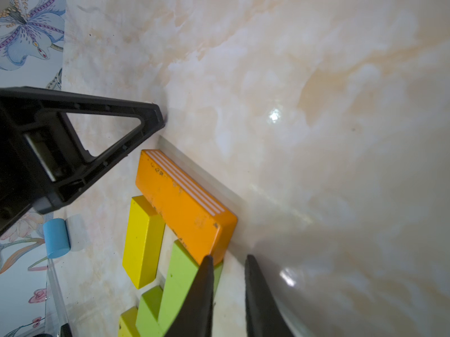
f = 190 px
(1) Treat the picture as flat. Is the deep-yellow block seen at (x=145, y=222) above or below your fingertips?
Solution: Above
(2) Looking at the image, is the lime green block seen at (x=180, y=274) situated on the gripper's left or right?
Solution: Left
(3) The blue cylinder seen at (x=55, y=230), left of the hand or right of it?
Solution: Left
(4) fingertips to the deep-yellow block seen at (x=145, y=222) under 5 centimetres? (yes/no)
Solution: No
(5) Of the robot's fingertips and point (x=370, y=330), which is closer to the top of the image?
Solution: The robot's fingertips
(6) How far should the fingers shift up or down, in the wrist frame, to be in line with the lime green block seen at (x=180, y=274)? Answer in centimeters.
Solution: Down 1.2 centimetres
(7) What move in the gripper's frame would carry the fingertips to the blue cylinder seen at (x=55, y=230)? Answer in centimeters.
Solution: Left 31.1 centimetres, down 15.7 centimetres, forward 18.0 centimetres
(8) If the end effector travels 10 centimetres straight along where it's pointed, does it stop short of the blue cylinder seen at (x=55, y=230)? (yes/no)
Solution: Yes
